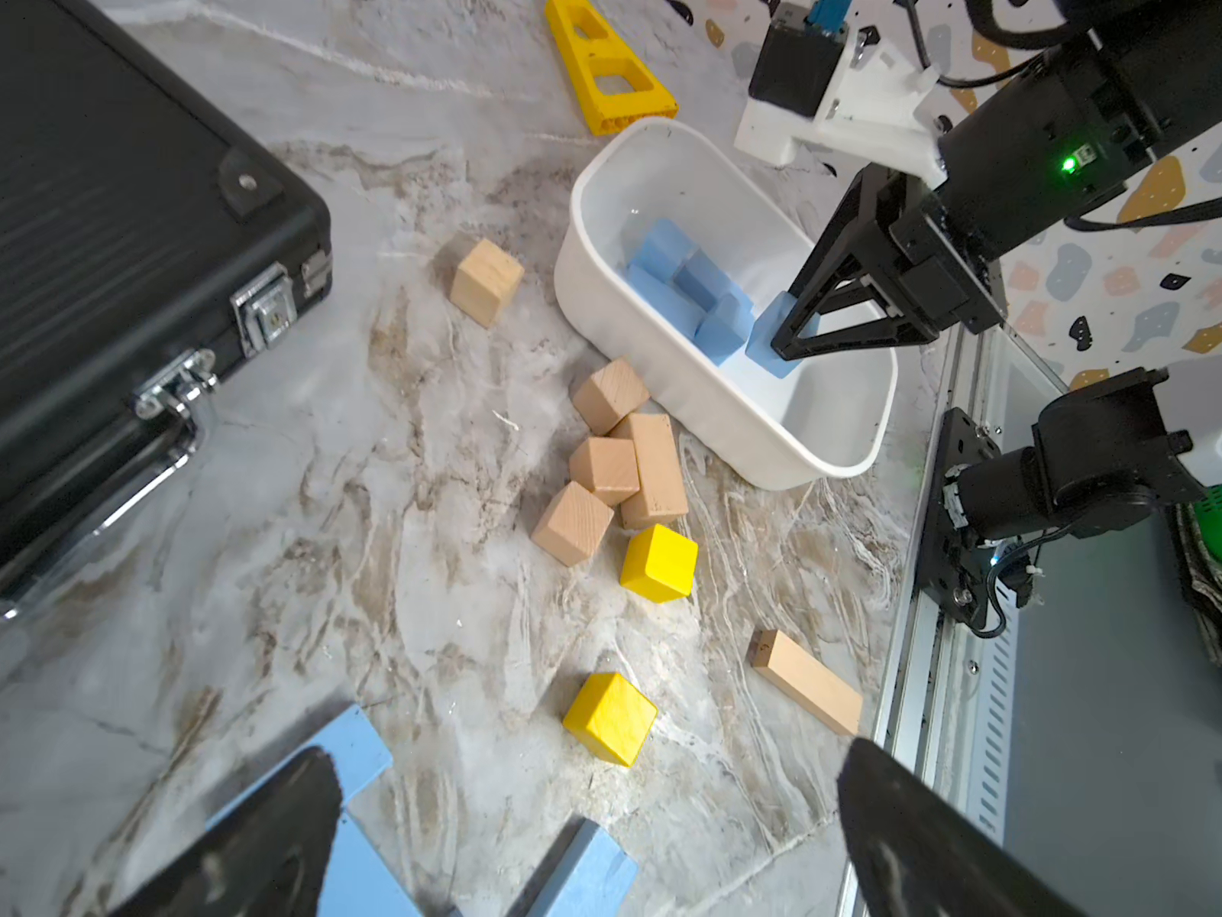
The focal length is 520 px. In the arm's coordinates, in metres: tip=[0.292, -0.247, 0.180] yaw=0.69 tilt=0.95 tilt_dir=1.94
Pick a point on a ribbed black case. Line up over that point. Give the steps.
Ribbed black case: at (69, 234)
Spot straight below the gripper: (440, 740)
Error right in the image ≈ -0.158 m
Error up in the image ≈ 0.158 m
Image right, in the arm's axes = (cos(yaw), sin(yaw)) = (cos(0.69), sin(0.69)) = (0.771, 0.637)
Image up, in the arm's axes = (-sin(yaw), cos(yaw)) = (-0.637, 0.771)
Move = error right × image right + error up × image up = -0.158 × (0.771, 0.637) + 0.158 × (-0.637, 0.771) = (-0.222, 0.021) m
New position = tip + move = (0.292, -0.247) + (-0.222, 0.021) = (0.070, -0.226) m
Length of the move = √((-0.222)² + 0.021²) = 0.223 m
Already lined up (within 0.02 m)? 0.223 ≥ 0.02, so no
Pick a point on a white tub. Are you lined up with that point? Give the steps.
White tub: at (644, 183)
Spot straight below the gripper: (440, 740)
Error right in the image ≈ 0.101 m
Error up in the image ≈ 0.342 m
Image right, in the arm's axes = (cos(yaw), sin(yaw)) = (cos(0.69), sin(0.69)) = (0.771, 0.637)
Image up, in the arm's axes = (-sin(yaw), cos(yaw)) = (-0.637, 0.771)
Move = error right × image right + error up × image up = 0.101 × (0.771, 0.637) + 0.342 × (-0.637, 0.771) = (-0.140, 0.328) m
New position = tip + move = (0.292, -0.247) + (-0.140, 0.328) = (0.152, 0.081) m
Length of the move = √((-0.140)² + 0.328²) = 0.357 m
Lined up (within 0.02 m)? 0.357 ≥ 0.02, so no
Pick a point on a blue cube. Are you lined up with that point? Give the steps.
Blue cube: at (665, 250)
Spot straight below the gripper: (440, 740)
Error right in the image ≈ 0.115 m
Error up in the image ≈ 0.289 m
Image right, in the arm's axes = (cos(yaw), sin(yaw)) = (cos(0.69), sin(0.69)) = (0.771, 0.637)
Image up, in the arm's axes = (-sin(yaw), cos(yaw)) = (-0.637, 0.771)
Move = error right × image right + error up × image up = 0.115 × (0.771, 0.637) + 0.289 × (-0.637, 0.771) = (-0.095, 0.296) m
New position = tip + move = (0.292, -0.247) + (-0.095, 0.296) = (0.197, 0.049) m
Length of the move = √((-0.095)² + 0.296²) = 0.311 m
Lined up (within 0.02 m)? 0.311 ≥ 0.02, so no
